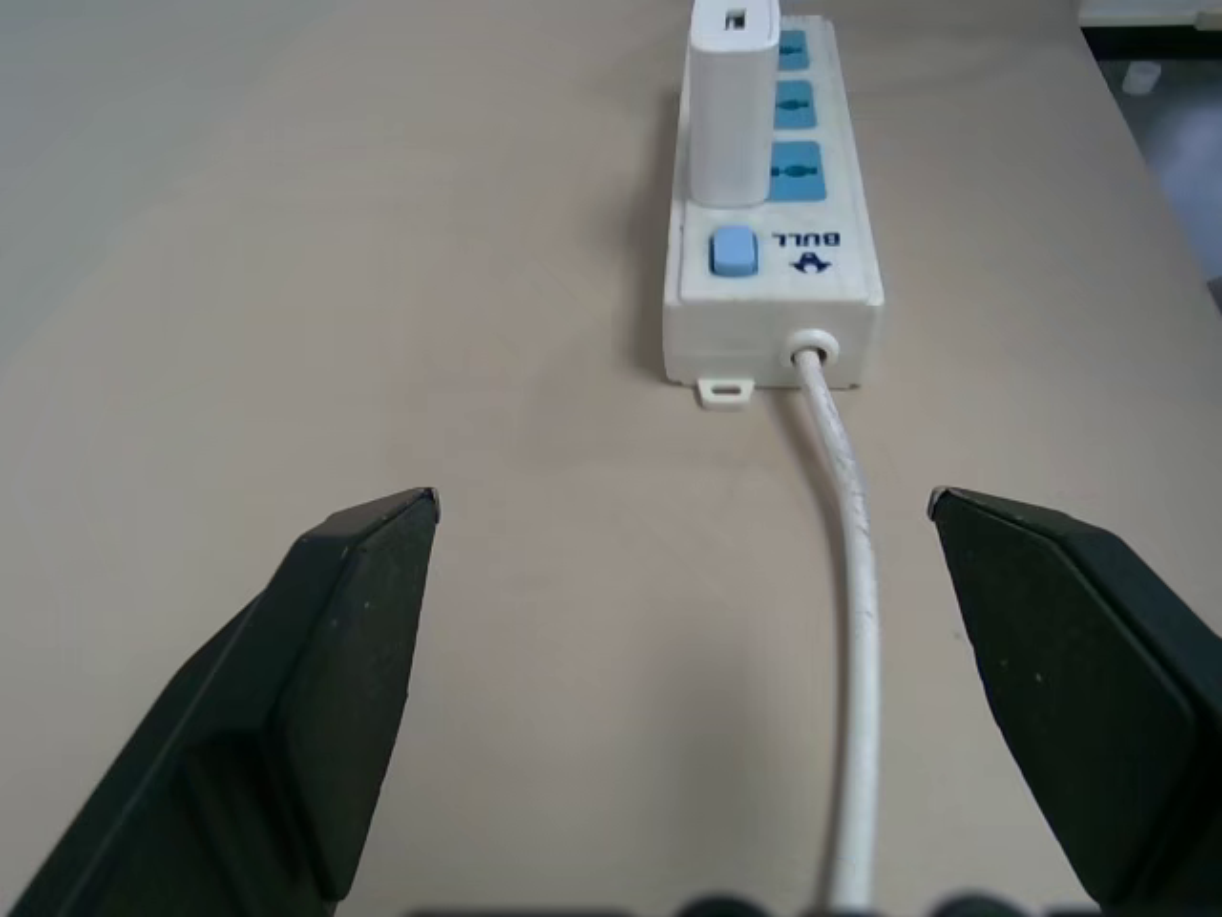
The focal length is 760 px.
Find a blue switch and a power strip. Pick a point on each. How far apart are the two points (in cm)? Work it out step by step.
Blue switch: at (732, 247), depth: about 20.1 cm
Power strip: at (774, 277), depth: about 19.7 cm
Gap across the image: about 1.4 cm
Depth gap = 20.1 - 19.7 = 0.4 cm
Straight-line distance = sqrt(gap across the image^2 + depth gap^2) = sqrt(1.4^2 + 0.4^2) = 1.5 cm
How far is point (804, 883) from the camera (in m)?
0.14
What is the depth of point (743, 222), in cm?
21.1
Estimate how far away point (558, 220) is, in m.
0.28
